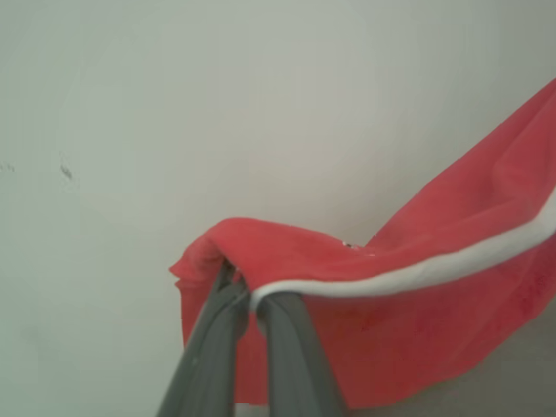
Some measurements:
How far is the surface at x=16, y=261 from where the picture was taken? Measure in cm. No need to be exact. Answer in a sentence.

The surface at x=16, y=261 sits 21 centimeters from the camera.

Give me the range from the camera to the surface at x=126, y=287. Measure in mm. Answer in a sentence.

In this image, the depth of the surface at x=126, y=287 is roughly 264 millimeters.

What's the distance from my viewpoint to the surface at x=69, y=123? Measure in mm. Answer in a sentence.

The z-distance from the camera to the surface at x=69, y=123 is 211 millimeters.

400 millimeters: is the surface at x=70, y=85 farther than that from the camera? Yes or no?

no

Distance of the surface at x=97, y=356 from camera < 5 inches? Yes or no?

no

